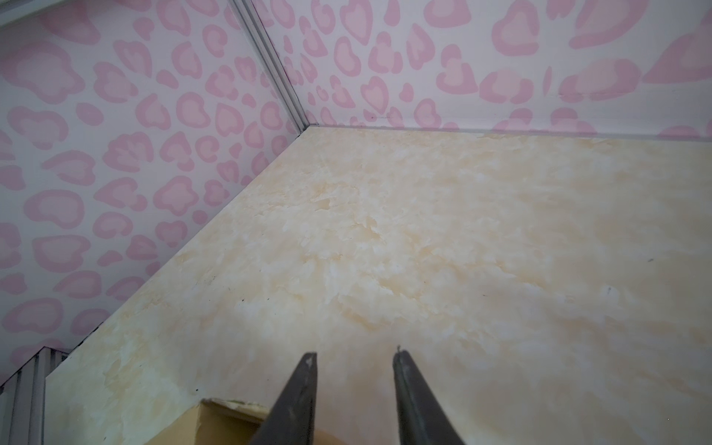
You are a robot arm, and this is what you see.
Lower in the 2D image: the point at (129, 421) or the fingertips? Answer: the point at (129, 421)
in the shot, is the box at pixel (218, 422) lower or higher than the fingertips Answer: lower
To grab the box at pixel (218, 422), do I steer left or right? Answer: left
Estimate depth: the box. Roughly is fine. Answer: 0.13 m
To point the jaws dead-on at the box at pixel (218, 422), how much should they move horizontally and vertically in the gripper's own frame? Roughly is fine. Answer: 0.07 m to the left, then 0.06 m down
